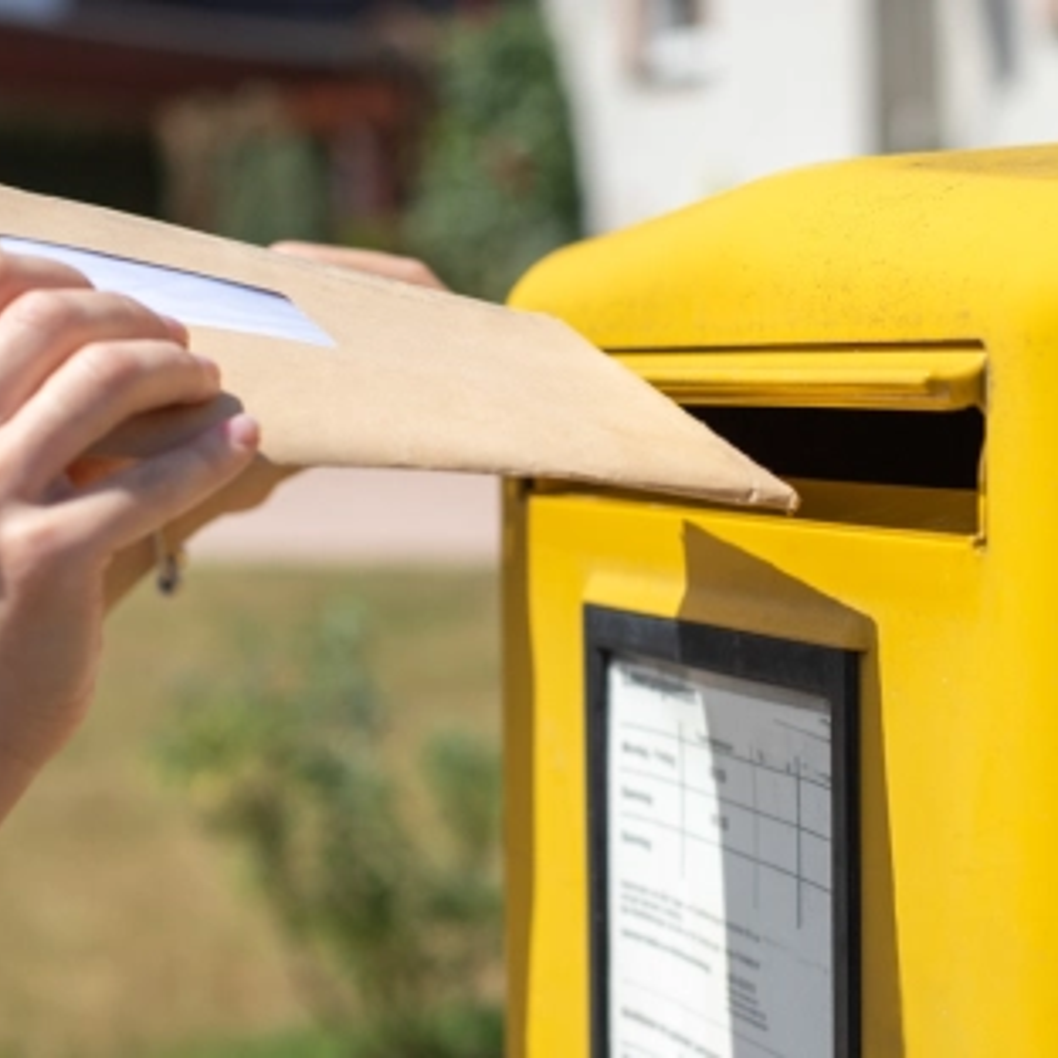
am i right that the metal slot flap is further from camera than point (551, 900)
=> no
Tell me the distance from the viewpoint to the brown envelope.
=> The depth is 34.8in.
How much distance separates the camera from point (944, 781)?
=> Estimated at 32.8in.
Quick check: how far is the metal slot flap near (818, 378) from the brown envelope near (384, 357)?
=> They're about 4.4in apart.
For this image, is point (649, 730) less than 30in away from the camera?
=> no
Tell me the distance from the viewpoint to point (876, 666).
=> The camera is 33.6in from point (876, 666).
